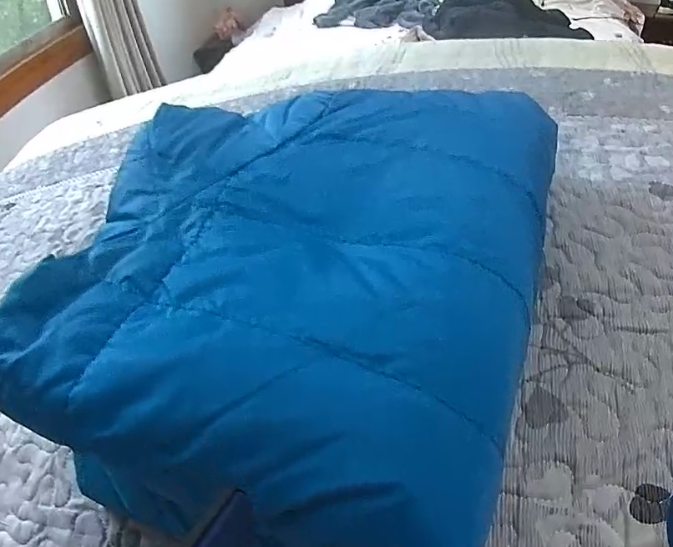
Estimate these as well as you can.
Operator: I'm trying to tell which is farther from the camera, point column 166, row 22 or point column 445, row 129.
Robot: point column 166, row 22
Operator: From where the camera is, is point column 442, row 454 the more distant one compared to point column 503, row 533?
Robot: no
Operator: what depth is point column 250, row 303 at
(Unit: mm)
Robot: around 180 mm
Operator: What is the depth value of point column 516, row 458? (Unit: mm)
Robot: around 211 mm
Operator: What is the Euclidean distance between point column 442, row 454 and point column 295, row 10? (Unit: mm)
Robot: around 2655 mm
